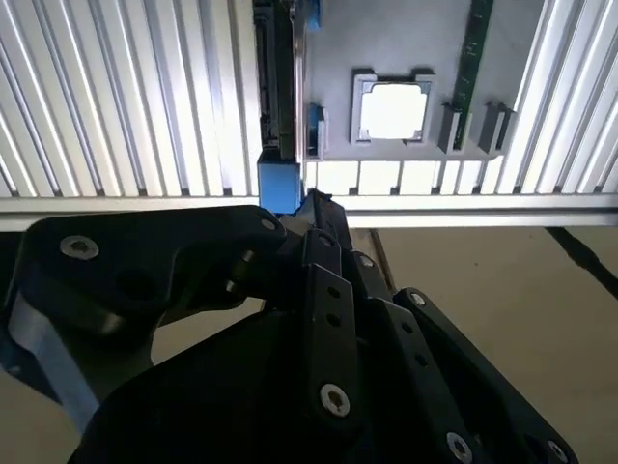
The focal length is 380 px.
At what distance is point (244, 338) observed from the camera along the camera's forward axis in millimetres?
75

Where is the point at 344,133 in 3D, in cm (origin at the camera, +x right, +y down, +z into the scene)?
(2.9, -8.6, 32.3)

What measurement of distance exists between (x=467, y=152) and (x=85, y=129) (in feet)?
1.10

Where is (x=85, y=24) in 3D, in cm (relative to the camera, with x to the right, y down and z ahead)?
(-16.7, -15.7, 28.2)

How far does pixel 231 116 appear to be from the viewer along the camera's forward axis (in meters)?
0.32

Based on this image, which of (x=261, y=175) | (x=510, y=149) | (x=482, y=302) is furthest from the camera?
(x=482, y=302)

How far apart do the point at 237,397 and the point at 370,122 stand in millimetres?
276

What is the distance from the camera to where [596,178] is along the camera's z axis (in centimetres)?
35.9

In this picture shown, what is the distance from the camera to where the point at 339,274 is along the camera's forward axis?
0.11 metres

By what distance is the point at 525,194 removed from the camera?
37.0 cm

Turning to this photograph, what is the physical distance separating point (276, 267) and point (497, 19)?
28.4 cm

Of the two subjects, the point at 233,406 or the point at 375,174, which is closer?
the point at 233,406

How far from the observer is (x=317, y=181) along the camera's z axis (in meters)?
0.36

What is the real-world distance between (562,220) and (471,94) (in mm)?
192

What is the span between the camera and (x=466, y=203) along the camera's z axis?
1.222ft

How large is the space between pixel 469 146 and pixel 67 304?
1.102 ft

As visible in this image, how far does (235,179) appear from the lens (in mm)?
353

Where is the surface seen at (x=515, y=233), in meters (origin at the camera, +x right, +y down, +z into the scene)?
(0.744, -0.007, 1.371)

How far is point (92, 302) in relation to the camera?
0.203 ft

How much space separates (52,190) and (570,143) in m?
0.48

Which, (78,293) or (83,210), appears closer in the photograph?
(78,293)

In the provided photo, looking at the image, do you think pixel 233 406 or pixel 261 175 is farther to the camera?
pixel 261 175

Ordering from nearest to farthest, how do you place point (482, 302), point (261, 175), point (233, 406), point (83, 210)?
point (233, 406), point (261, 175), point (83, 210), point (482, 302)
